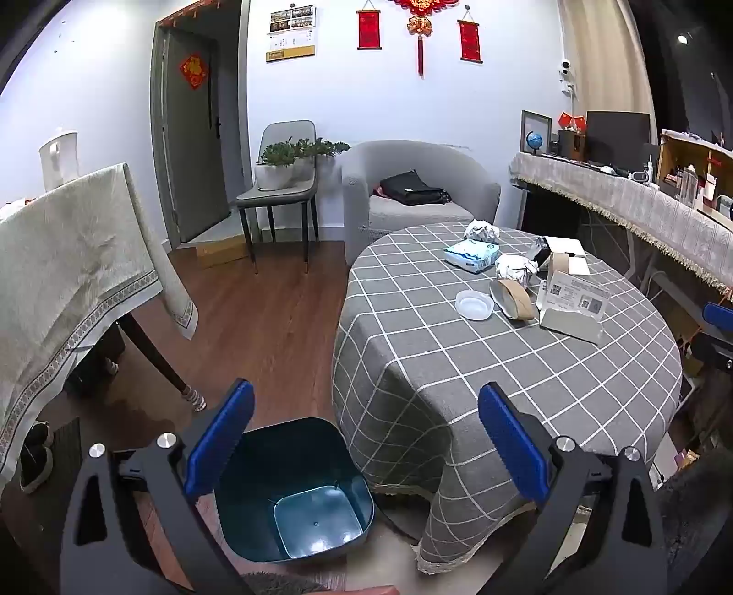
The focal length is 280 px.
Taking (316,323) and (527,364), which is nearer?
(527,364)

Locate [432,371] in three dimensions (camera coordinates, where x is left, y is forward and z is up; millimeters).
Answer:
(-51, 205, -52)

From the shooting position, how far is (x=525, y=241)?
0.460m

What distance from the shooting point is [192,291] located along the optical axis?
1.350 m

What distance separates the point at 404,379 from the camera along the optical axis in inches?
7.95

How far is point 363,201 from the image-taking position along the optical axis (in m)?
1.122

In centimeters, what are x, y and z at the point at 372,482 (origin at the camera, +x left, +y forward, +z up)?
(-1.1, 32.6, -24.3)

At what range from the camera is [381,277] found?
33.1cm

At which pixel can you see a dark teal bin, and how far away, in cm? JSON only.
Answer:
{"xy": [293, 490], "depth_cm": 53.4}

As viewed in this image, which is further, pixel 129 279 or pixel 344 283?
pixel 344 283

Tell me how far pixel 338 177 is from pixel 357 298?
158.4cm

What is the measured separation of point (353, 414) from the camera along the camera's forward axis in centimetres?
28.7

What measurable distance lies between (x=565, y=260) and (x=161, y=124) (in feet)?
8.439

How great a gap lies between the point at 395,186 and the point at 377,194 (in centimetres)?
12.3

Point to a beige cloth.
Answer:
(69, 275)

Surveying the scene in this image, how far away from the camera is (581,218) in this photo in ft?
4.476

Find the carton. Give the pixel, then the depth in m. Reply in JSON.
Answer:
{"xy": [573, 311], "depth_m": 0.221}

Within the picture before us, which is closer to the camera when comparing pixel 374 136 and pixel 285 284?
pixel 285 284

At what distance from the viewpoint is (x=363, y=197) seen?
3.644 ft

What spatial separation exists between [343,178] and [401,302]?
93.3 centimetres
